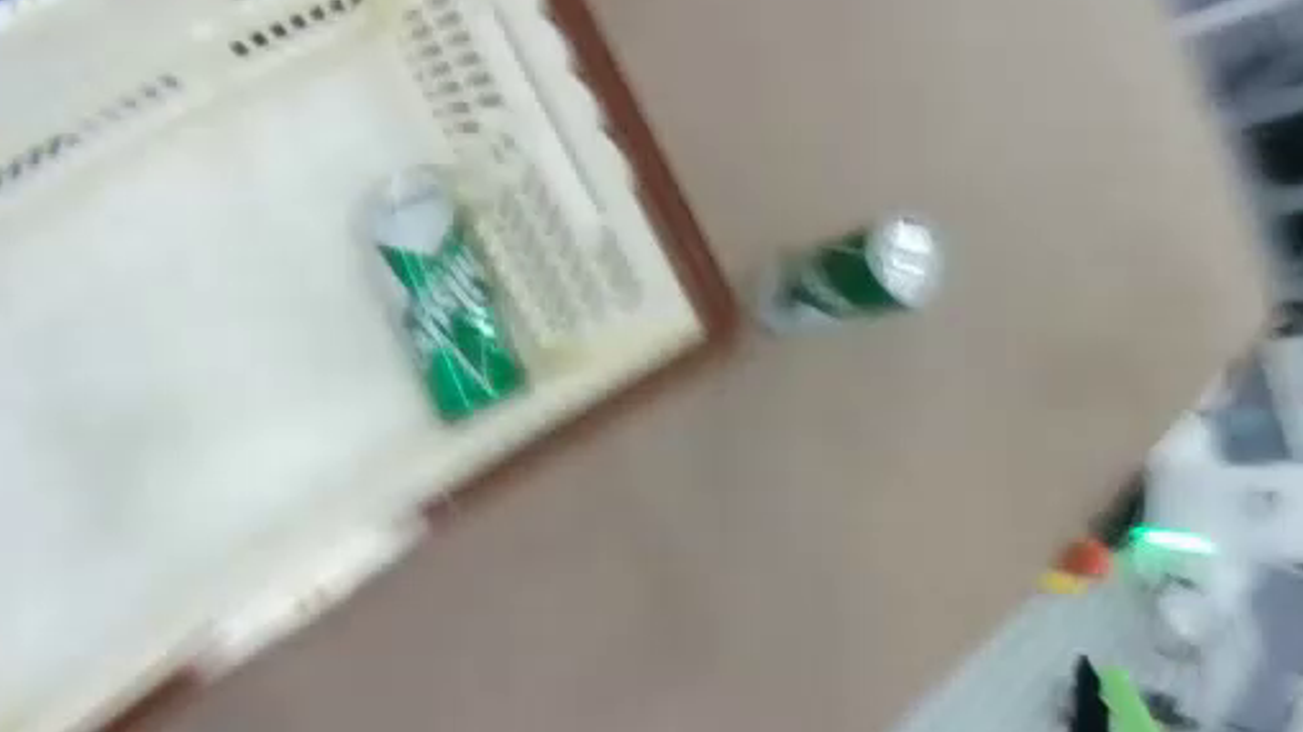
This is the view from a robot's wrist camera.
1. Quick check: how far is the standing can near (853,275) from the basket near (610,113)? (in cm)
about 21 centimetres
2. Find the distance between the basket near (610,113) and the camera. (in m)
about 0.33 metres
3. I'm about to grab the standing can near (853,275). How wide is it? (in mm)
about 50 millimetres
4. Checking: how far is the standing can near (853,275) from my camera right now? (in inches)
about 20 inches
